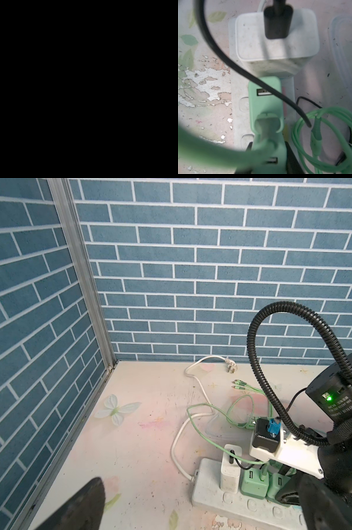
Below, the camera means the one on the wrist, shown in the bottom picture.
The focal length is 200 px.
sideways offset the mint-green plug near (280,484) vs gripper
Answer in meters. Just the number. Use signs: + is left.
-0.133
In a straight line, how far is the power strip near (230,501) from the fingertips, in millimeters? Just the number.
313
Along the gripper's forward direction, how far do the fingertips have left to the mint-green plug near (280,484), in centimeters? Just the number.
14.7
